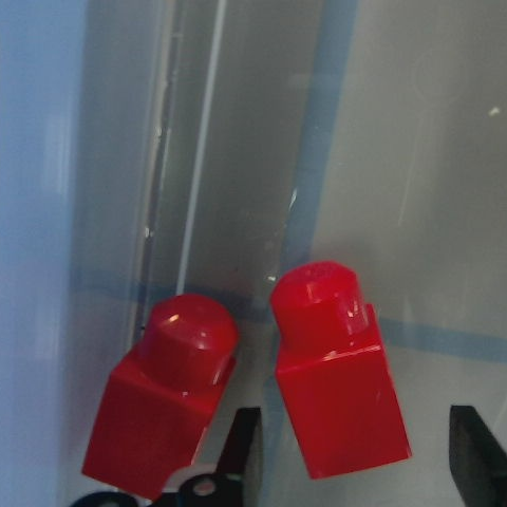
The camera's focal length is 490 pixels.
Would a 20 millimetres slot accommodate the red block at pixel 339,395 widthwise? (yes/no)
no
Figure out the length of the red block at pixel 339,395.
approx. 63 millimetres
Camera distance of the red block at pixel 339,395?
approx. 138 millimetres
